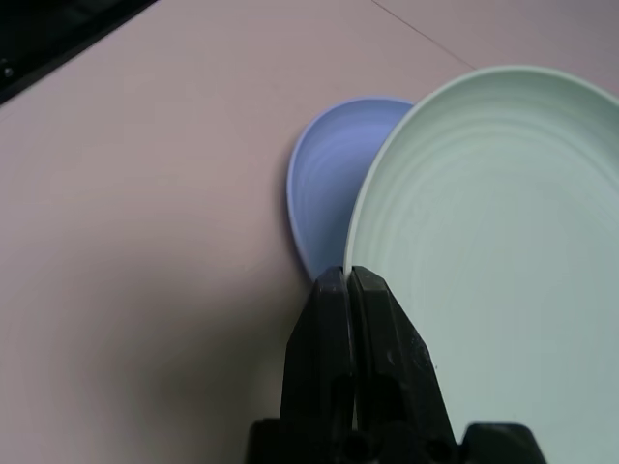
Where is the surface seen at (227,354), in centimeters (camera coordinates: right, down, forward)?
(-3.7, 5.6, 17.4)

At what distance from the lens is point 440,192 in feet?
0.460

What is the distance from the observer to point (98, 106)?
0.208 meters

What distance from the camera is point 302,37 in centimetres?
30.5

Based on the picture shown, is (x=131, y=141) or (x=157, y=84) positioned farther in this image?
(x=157, y=84)

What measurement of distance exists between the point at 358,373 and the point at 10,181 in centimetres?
18.3

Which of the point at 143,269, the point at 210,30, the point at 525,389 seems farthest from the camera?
the point at 210,30

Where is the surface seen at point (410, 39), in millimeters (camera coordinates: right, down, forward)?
(98, -188, 368)

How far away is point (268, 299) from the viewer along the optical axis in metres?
0.193

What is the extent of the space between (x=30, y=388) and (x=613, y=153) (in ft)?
0.803

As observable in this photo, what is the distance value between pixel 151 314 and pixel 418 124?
0.138 metres

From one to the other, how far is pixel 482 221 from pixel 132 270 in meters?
0.153

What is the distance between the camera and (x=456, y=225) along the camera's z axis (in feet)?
0.466

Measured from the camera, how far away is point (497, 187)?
148 mm

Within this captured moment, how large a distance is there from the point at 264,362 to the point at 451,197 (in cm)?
11.1

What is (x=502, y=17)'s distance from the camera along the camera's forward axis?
1.570 ft

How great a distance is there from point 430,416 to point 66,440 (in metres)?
0.140

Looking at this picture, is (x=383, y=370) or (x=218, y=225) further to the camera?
(x=218, y=225)

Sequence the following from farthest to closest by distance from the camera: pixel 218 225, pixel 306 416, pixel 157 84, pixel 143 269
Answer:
pixel 157 84, pixel 218 225, pixel 143 269, pixel 306 416

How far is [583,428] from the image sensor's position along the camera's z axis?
140 millimetres

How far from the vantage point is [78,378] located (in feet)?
0.488

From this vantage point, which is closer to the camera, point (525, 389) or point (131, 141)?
point (525, 389)

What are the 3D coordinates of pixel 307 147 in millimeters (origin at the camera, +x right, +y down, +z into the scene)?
(-1, -51, 230)
